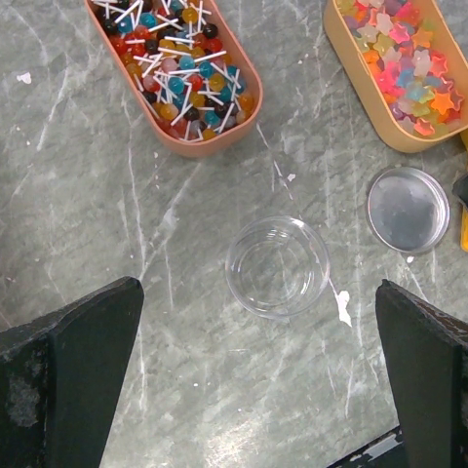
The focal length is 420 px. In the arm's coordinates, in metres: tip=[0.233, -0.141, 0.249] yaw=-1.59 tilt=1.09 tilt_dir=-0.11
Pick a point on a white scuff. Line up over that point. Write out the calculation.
White scuff: pixel (342, 297)
Where the gripper would land: (220, 305)
Offset right in the picture ≈ 0.115 m
Offset up in the picture ≈ 0.009 m
Picture right, in the arm's axes = (cos(yaw), sin(yaw)) = (cos(-1.59), sin(-1.59)) = (-0.019, -1.000)
Picture up, in the arm's axes = (-sin(yaw), cos(yaw)) = (1.000, -0.019)
Move = offset right * picture right + offset up * picture up = 0.115 * (-0.019, -1.000) + 0.009 * (1.000, -0.019) = (0.007, -0.115) m
New position = tip + move = (0.233, -0.141) + (0.007, -0.115) = (0.240, -0.256) m
Length of the move = sqrt(0.007^2 + (-0.115)^2) = 0.115 m
Already lined up (within 0.02 m)? 0.115 >= 0.02, so no
